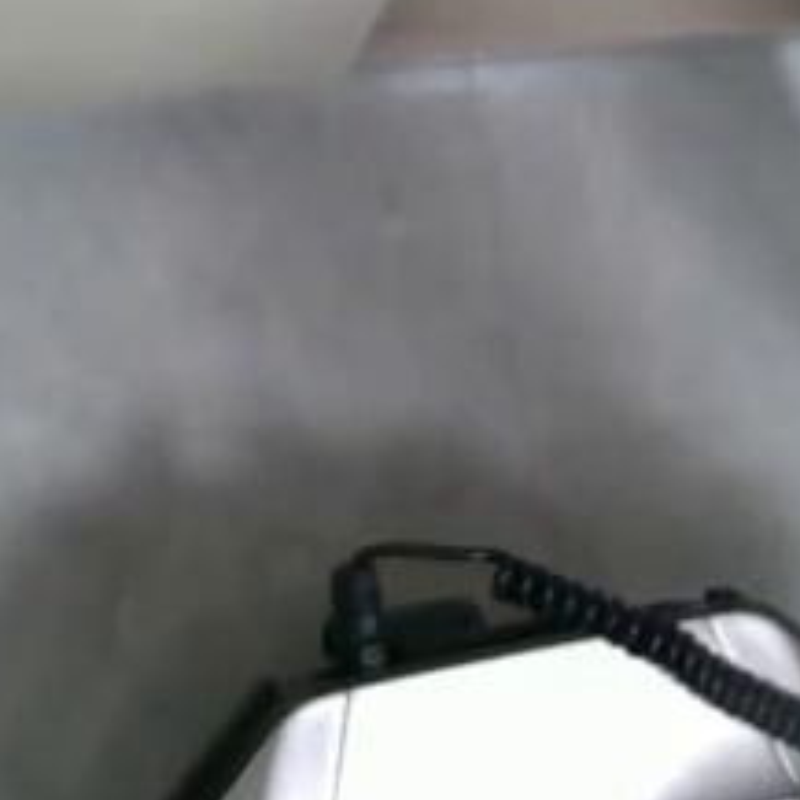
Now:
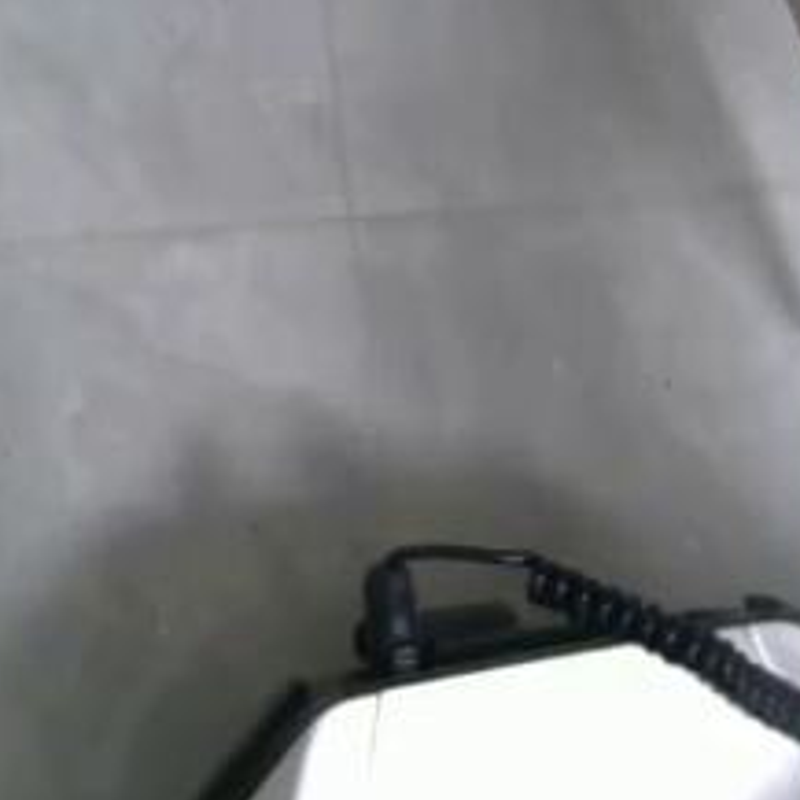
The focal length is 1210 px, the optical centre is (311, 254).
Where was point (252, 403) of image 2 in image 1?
hidden
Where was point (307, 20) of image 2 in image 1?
[480, 237]
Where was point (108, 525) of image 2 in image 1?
hidden
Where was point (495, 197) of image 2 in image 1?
[671, 413]
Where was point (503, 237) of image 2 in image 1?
[680, 455]
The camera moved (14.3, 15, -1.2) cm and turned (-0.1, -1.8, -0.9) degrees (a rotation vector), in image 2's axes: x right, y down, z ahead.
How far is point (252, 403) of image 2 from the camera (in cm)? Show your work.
In image 1: hidden, so can't triangulate
Depth ≈ 77.1 cm
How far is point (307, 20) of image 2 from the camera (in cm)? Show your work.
In image 1: (480, 237)
Lens distortion: small
With the camera's turn undone = (480, 237) rotated by (0.1, 1.8, 0.9) degrees = (519, 238)
Shift in y = 238 - 20 = 218 px
Pixels from centre = 238 - 254 = -16 px
Depth = (focal length · move down - pixels from centre · move ahead) / shift = (1210 · 15 - (-16) · (-1.2)) / 218 = (18150 - 19.2) / 218 = 18130.8 / 218 = 83.2 cm
